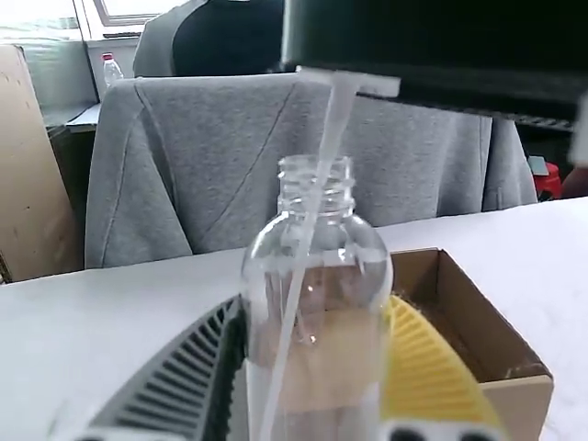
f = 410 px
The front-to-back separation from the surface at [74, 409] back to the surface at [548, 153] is 1.41 m.
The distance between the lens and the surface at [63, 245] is 1.16 m.
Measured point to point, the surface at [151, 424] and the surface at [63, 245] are 1.24 m apart.
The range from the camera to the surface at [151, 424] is 0.08 m.
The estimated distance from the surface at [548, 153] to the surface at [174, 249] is 1.73 m.
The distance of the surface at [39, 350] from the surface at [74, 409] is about 0.10 m.
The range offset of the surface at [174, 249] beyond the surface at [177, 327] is 0.10 m.
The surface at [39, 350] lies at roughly 0.37 m from the camera.
